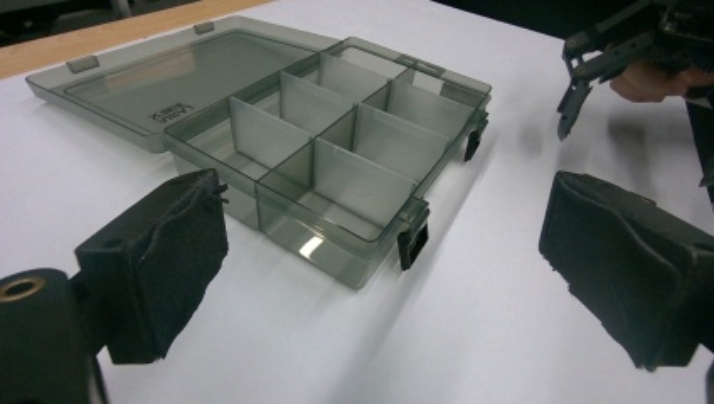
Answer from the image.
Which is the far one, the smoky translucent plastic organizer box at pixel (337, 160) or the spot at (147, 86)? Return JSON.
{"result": "spot at (147, 86)"}

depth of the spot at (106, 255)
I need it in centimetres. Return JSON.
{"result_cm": 6.0}

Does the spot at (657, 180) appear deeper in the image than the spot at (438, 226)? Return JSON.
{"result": true}

